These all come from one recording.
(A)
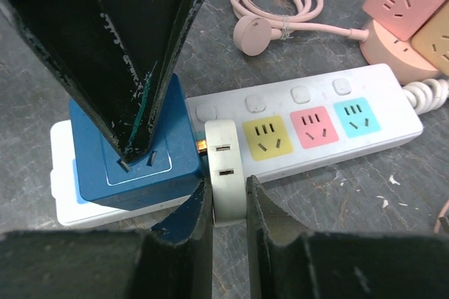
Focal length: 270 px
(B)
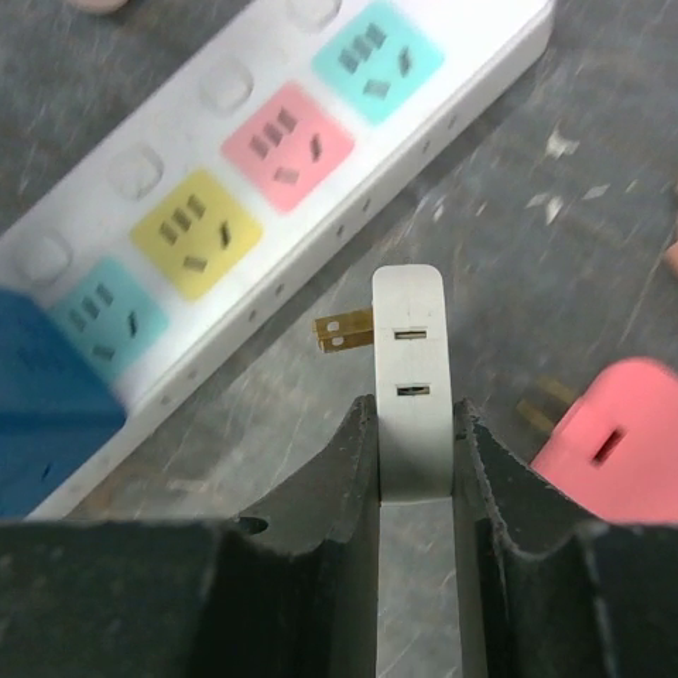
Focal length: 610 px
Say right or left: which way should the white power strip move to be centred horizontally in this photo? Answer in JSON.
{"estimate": "right"}
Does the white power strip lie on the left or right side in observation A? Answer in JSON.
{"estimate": "right"}
